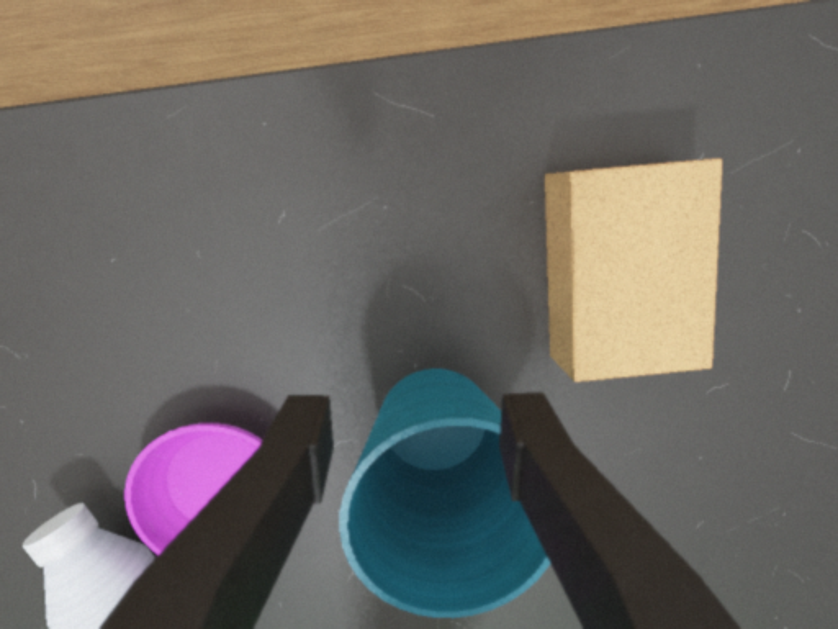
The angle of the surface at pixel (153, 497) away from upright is 39 degrees.
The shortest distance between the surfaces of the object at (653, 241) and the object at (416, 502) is 3.7 cm.
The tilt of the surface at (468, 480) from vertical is 9 degrees.
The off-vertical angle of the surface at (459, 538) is 8 degrees.
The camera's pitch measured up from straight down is 14 degrees.
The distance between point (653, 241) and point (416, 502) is 17.2 cm.
